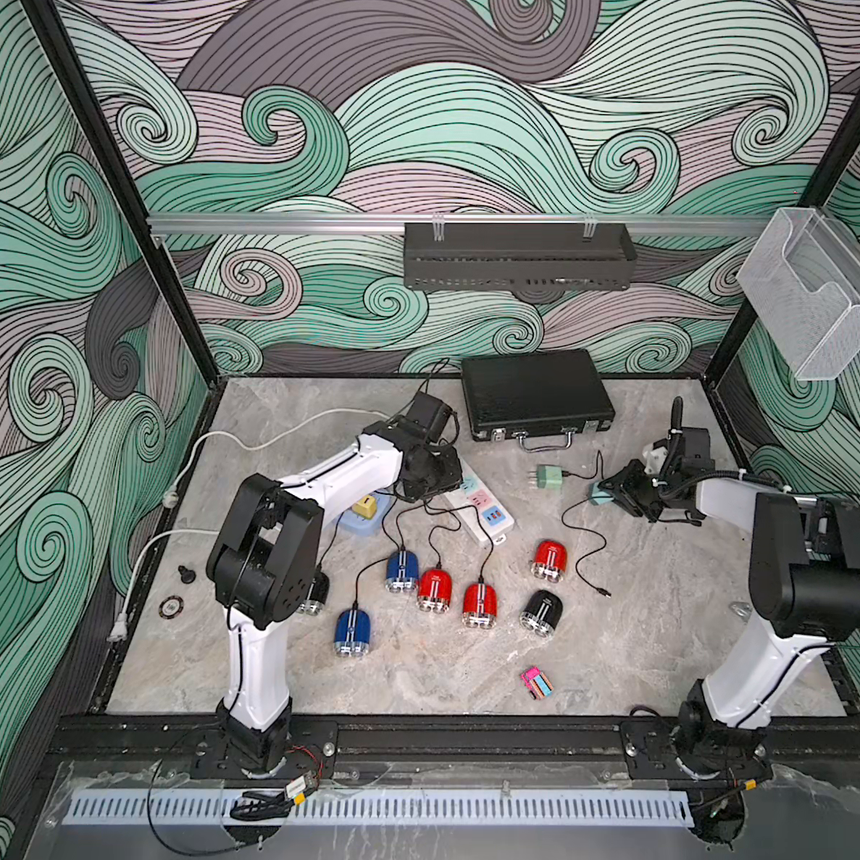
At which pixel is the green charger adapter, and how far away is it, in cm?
(545, 476), 103.1 cm
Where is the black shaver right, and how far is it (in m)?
(543, 611), 0.853 m
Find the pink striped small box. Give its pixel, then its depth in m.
(535, 682), 0.785 m
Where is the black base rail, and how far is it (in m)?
(511, 749), 0.763 m
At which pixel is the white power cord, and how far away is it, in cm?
(169, 498), 105.1 cm
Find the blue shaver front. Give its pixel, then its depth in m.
(351, 629), 0.833 m
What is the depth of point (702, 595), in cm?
90.1
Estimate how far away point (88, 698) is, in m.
0.84
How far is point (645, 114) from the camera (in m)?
0.86
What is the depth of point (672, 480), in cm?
77.5
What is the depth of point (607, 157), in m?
0.90
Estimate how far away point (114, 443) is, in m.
0.92
